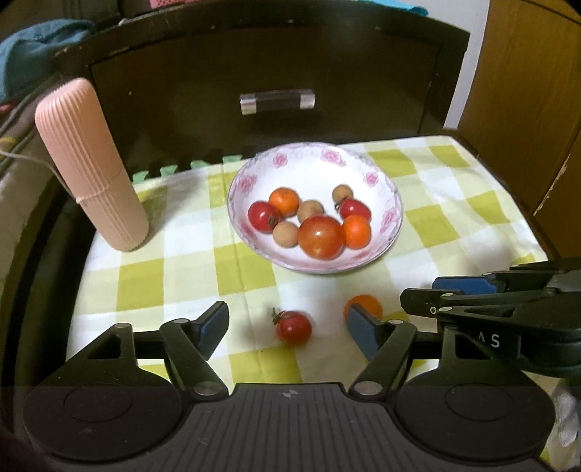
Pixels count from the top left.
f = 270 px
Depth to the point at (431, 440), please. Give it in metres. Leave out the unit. 0.039
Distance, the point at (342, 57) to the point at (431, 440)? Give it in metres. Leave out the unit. 0.359
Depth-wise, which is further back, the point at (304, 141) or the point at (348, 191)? point at (304, 141)
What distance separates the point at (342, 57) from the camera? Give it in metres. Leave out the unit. 0.271
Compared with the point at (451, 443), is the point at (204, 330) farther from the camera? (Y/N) Y
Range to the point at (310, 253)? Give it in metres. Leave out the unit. 0.246
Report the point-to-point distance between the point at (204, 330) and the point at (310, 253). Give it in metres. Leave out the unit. 0.149
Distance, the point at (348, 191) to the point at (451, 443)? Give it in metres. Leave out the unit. 0.272
